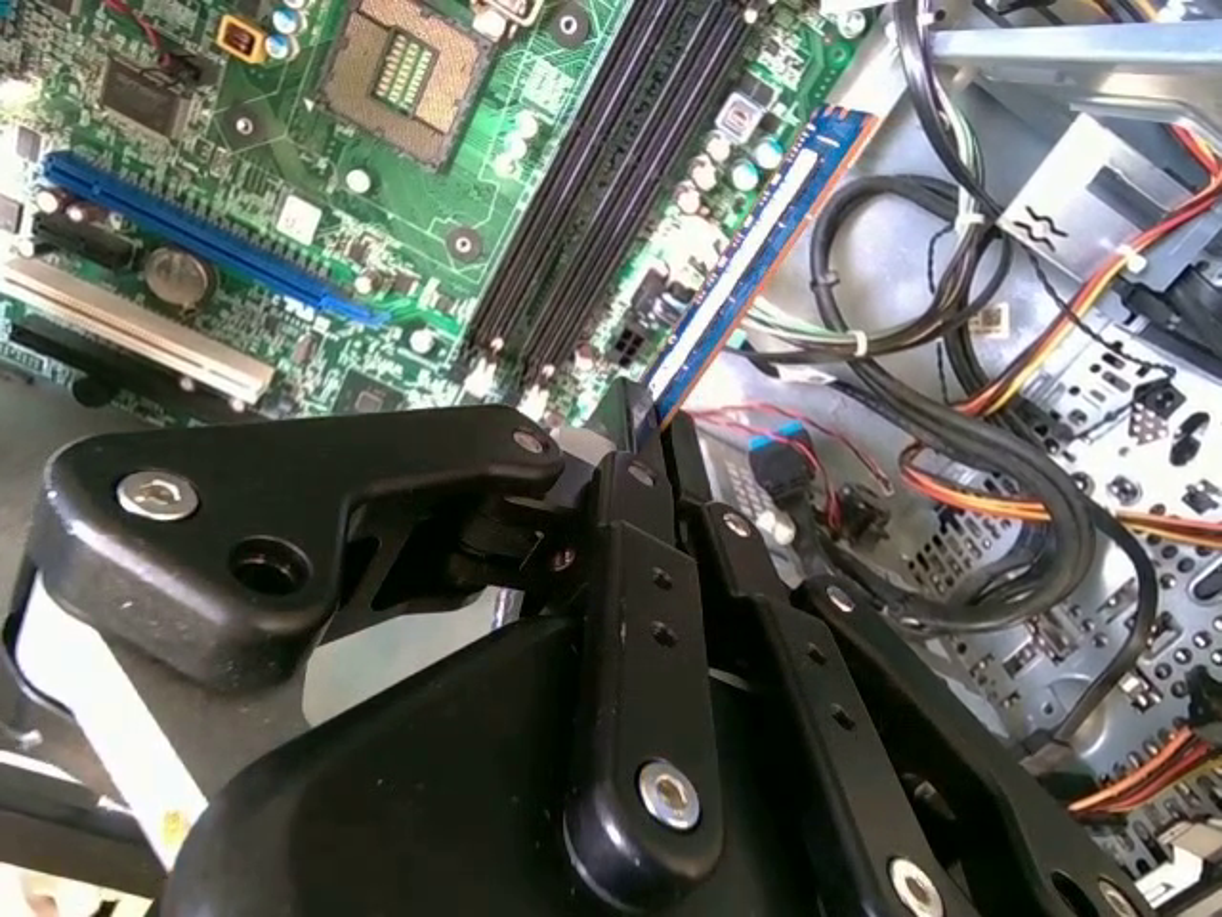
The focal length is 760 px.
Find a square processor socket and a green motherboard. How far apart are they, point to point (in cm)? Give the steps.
Square processor socket: pixel (405, 67), depth ≈ 23.0 cm
Green motherboard: pixel (371, 144), depth ≈ 24.1 cm
Offset across the image ≈ 2.4 cm
Depth offset = 24.1 − 23.0 = 1.1 cm
Straight-line distance = √(offset across the image² + depth offset²) = √(2.4² + 1.1²) = 2.6 cm
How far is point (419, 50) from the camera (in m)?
0.23
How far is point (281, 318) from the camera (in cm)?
26.8
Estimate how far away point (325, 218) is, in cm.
25.1
